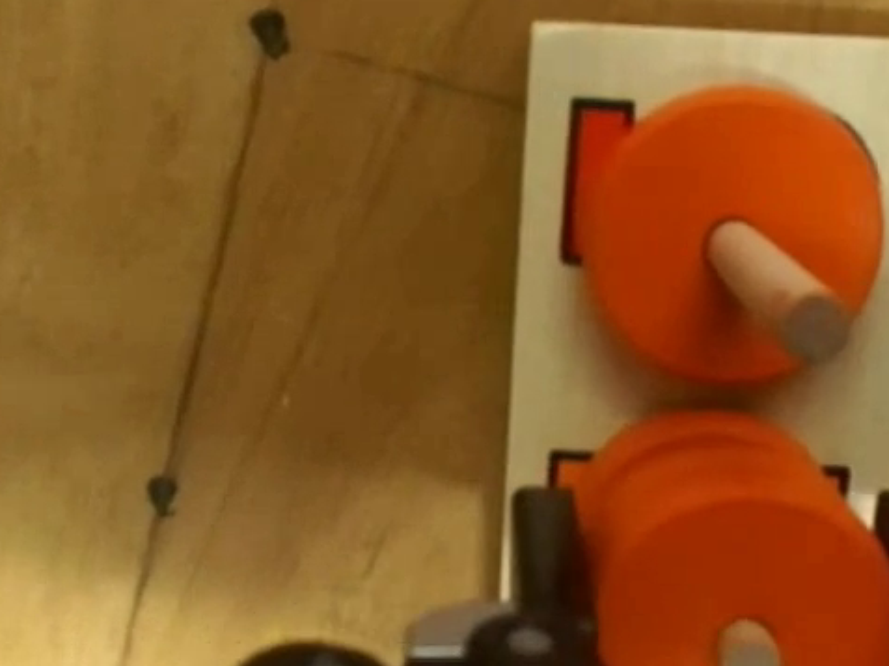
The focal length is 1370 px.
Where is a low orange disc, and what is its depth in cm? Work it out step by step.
Pixel: (740, 153)
Endpoints: (617, 333), (849, 128)
Size in pixels = √((849 − 617)² + (333 − 128)²) = 310 px
Physical size ≈ 3.7 cm
Distance = focal length × physical size / size in pixels = 1370 × 3.7 / 310 = 16.4 cm
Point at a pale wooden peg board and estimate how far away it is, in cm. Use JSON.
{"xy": [880, 79], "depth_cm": 17.7}
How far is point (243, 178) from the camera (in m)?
0.19
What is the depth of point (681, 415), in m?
0.18
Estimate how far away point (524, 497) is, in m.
0.16
